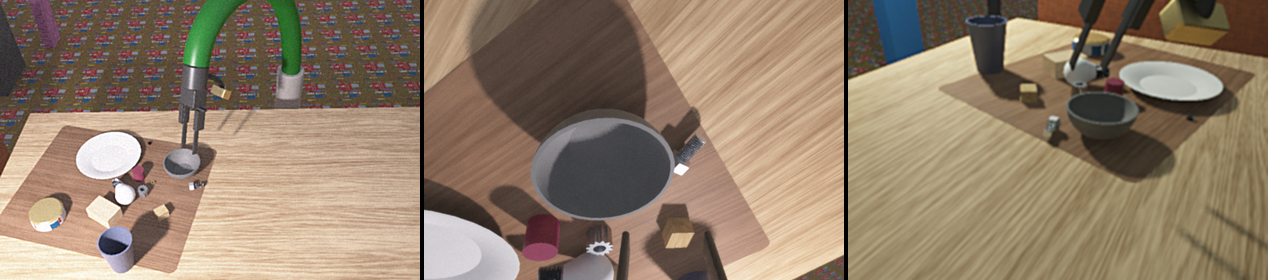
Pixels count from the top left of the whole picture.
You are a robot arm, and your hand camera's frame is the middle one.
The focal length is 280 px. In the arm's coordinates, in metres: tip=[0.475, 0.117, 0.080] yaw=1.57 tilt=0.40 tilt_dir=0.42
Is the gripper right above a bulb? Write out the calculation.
Bulb: pixel (579, 276)
Spot straight below the gripper: (640, 139)
Error right in the picture ≈ -0.072 m
Error up in the picture ≈ -0.153 m
Picture right, in the arm's axes = (cos(yaw), sin(yaw)) = (cos(1.57), sin(1.57)) = (0.001, 1.000)
Picture up, in the arm's axes = (-sin(yaw), cos(yaw)) = (-1.000, 0.001)
Move = error right · picture right + error up · picture up = -0.072 · (0.001, 1.000) + (-0.153) · (-1.000, 0.001) = (0.153, -0.072) m
Target = tip + move = (0.475, 0.117) + (0.153, -0.072) = (0.628, 0.045) m
Distance to move = √(0.153² + (-0.072)²) = 0.169 m
Lined up (within 0.02 m)? 0.169 ≥ 0.02, so no
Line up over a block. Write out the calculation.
Block: pixel (677, 233)
Spot straight below the gripper: (640, 139)
Error right in the picture ≈ 0.036 m
Error up in the picture ≈ -0.124 m
Picture right, in the arm's axes = (cos(yaw), sin(yaw)) = (cos(1.57), sin(1.57)) = (0.001, 1.000)
Picture up, in the arm's axes = (-sin(yaw), cos(yaw)) = (-1.000, 0.001)
Move = error right · picture right + error up · picture up = 0.036 · (0.001, 1.000) + (-0.124) · (-1.000, 0.001) = (0.124, 0.036) m
Target = tip + move = (0.475, 0.117) + (0.124, 0.036) = (0.599, 0.153) m
Distance to move = √(0.124² + 0.036²) = 0.129 m
Lined up already (within 0.02 m)? 0.129 ≥ 0.02, so no
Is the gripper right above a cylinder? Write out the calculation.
Cylinder: pixel (542, 238)
Spot straight below the gripper: (640, 139)
Error right in the picture ≈ -0.095 m
Error up in the picture ≈ -0.086 m
Picture right, in the arm's axes = (cos(yaw), sin(yaw)) = (cos(1.57), sin(1.57)) = (0.001, 1.000)
Picture up, in the arm's axes = (-sin(yaw), cos(yaw)) = (-1.000, 0.001)
Move = error right · picture right + error up · picture up = -0.095 · (0.001, 1.000) + (-0.086) · (-1.000, 0.001) = (0.086, -0.095) m
Target = tip + move = (0.475, 0.117) + (0.086, -0.095) = (0.561, 0.022) m
Distance to move = √(0.086² + (-0.095)²) = 0.128 m
Lined up (within 0.02 m)? 0.128 ≥ 0.02, so no
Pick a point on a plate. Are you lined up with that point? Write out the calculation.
Plate: pixel (456, 261)
Spot straight below the gripper: (640, 139)
Error right in the picture ≈ -0.198 m
Error up in the picture ≈ -0.137 m
Picture right, in the arm's axes = (cos(yaw), sin(yaw)) = (cos(1.57), sin(1.57)) = (0.001, 1.000)
Picture up, in the arm's axes = (-sin(yaw), cos(yaw)) = (-1.000, 0.001)
Move = error right · picture right + error up · picture up = -0.198 · (0.001, 1.000) + (-0.137) · (-1.000, 0.001) = (0.137, -0.198) m
Target = tip + move = (0.475, 0.117) + (0.137, -0.198) = (0.612, -0.081) m
Distance to move = √(0.137² + (-0.198)²) = 0.241 m
Lined up (within 0.02 m)? 0.241 ≥ 0.02, so no
